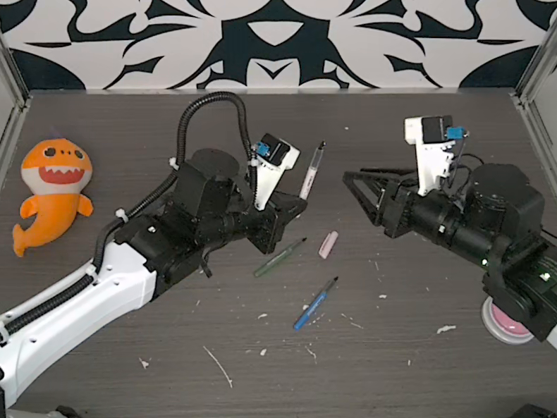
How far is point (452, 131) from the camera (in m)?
0.609
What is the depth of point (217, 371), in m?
0.847
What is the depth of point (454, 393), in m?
0.829
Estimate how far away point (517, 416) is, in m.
0.689
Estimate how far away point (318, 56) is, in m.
1.212
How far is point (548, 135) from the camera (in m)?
1.227
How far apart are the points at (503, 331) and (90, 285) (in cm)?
68.4
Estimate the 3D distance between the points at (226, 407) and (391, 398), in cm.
25.4
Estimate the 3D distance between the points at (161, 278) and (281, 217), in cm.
17.7
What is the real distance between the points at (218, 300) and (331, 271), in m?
0.206
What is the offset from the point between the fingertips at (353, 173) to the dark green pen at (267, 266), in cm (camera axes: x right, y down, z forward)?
-10.5, 17.7, 25.4
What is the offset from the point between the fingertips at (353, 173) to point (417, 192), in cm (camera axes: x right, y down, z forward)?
5.8, 1.8, -8.4
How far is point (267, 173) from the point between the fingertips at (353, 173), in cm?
11.5
